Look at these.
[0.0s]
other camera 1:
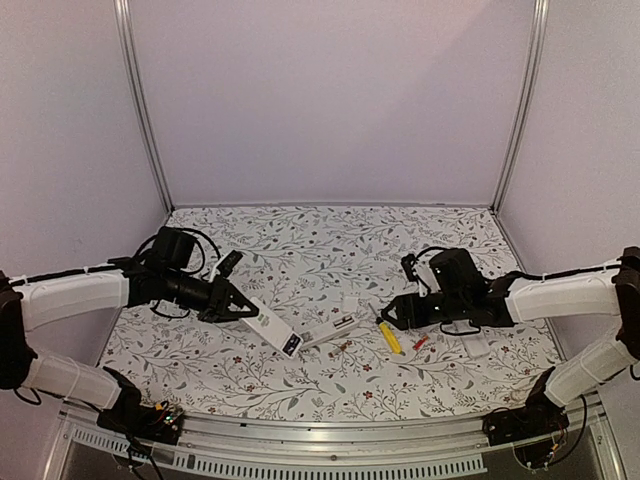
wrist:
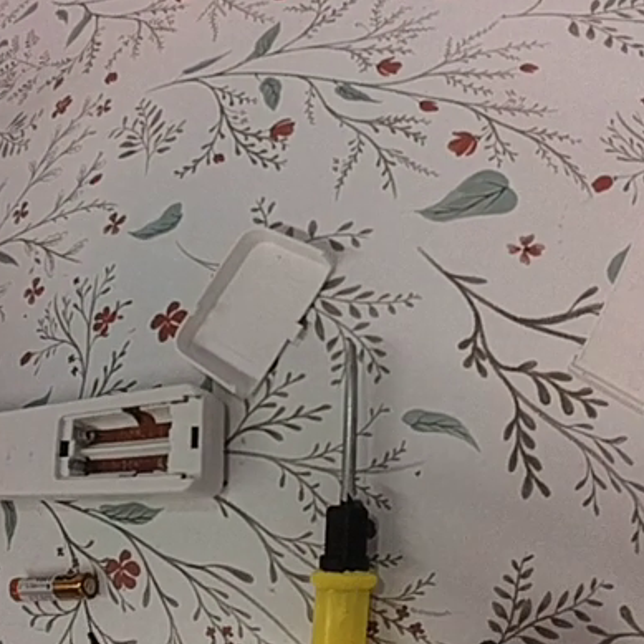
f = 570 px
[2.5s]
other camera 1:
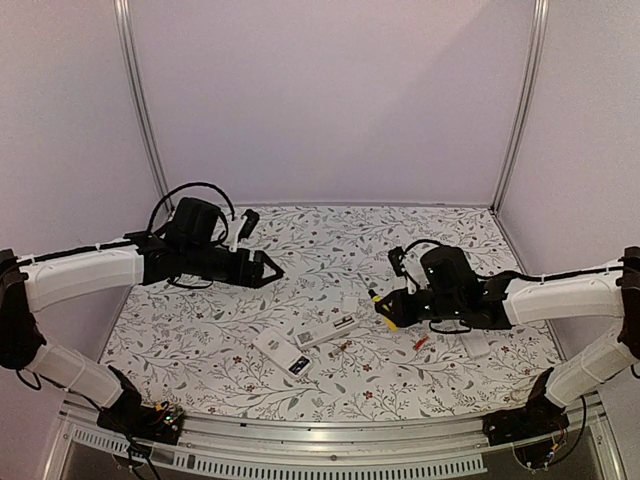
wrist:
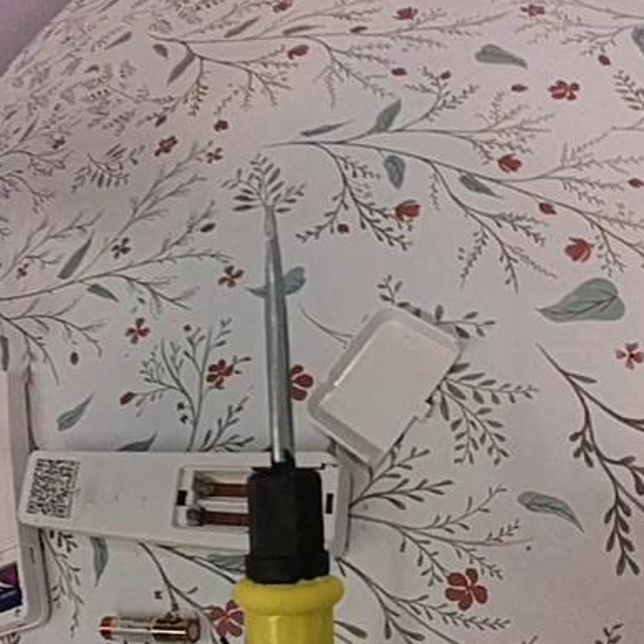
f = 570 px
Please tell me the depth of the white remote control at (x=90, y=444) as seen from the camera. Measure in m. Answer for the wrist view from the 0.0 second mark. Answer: 0.201 m
